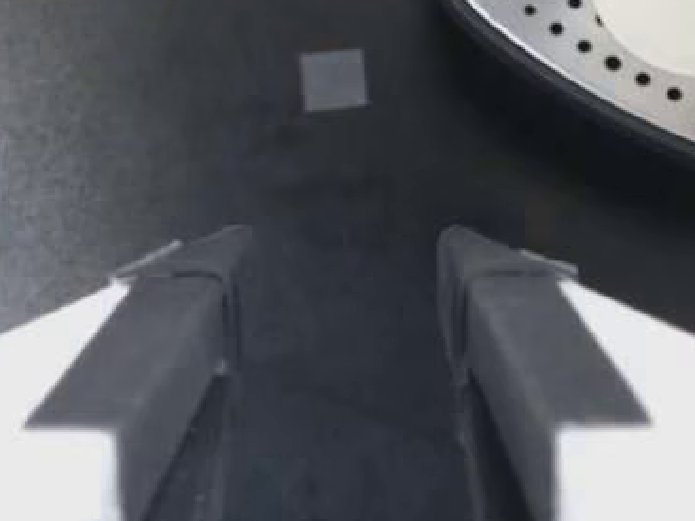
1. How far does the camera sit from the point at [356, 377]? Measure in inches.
Around 13.2 inches
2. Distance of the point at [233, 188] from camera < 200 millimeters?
Nope
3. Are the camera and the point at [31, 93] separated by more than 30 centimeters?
Yep
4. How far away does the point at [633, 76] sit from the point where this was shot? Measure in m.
Around 0.323 meters
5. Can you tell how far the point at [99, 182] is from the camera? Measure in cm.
Around 35.8 centimeters
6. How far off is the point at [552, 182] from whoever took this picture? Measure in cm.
Around 35.0 centimeters
